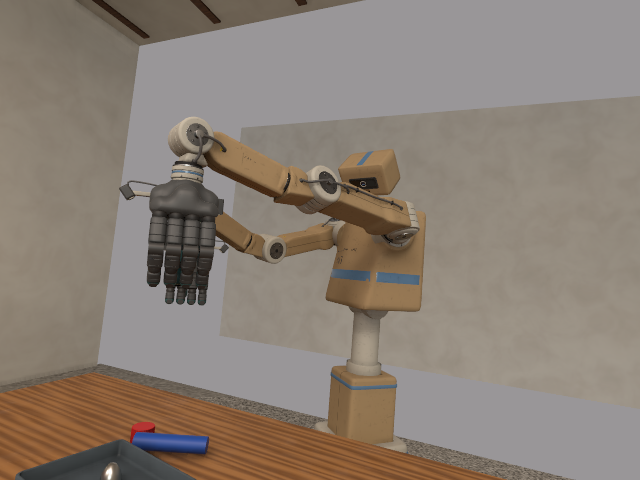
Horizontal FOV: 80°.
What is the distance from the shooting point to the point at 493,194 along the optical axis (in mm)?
5299

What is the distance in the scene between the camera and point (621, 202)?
4.731m

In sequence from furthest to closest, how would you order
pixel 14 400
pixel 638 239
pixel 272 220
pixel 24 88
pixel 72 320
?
pixel 272 220 → pixel 638 239 → pixel 72 320 → pixel 24 88 → pixel 14 400

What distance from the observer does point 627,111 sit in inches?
189.51

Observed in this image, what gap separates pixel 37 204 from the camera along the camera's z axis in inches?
143.69

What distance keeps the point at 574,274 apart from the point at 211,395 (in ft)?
14.915

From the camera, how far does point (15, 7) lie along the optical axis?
3.405 meters

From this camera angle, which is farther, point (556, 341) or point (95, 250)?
point (556, 341)

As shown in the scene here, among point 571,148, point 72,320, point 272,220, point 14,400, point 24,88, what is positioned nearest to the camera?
point 14,400

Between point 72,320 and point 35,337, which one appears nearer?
point 35,337

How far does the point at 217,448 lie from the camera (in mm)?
782

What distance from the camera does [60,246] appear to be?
3.868 m

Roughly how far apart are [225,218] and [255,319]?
553.0 cm

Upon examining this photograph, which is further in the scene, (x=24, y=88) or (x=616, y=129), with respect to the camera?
(x=616, y=129)

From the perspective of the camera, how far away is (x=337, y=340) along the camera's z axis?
5.915 m

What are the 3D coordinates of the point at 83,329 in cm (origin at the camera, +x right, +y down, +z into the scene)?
(-256.4, 97.0, 413.7)

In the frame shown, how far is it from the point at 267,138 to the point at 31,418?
6381 mm

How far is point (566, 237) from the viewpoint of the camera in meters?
4.912

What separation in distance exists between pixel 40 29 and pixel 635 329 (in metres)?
7.144

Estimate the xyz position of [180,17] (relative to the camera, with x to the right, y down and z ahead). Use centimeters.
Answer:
(-147.0, -234.4, 402.1)

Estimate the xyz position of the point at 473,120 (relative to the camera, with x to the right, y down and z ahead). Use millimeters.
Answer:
(2217, -1726, 5512)

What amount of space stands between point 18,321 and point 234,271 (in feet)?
11.420

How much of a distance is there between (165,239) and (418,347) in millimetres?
5289
